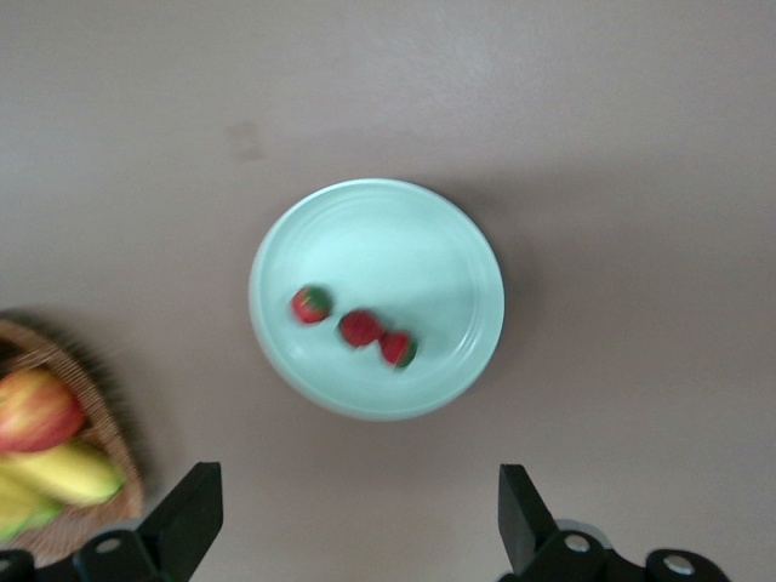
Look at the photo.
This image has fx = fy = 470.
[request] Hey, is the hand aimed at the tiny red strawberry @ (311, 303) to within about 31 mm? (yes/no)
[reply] no
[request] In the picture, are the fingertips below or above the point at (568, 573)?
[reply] above
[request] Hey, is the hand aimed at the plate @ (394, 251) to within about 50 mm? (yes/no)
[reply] no
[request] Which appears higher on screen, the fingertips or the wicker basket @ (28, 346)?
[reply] the wicker basket @ (28, 346)
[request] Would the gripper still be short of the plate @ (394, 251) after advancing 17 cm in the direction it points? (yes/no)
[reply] yes
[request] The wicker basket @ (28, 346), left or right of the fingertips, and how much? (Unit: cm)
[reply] left: 30.5 cm
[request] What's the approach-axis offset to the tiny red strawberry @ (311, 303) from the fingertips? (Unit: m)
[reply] approximately 0.221 m
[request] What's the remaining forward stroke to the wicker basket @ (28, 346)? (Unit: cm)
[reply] approximately 23.9 cm
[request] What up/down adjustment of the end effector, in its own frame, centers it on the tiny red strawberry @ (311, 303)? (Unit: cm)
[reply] up: 3.7 cm
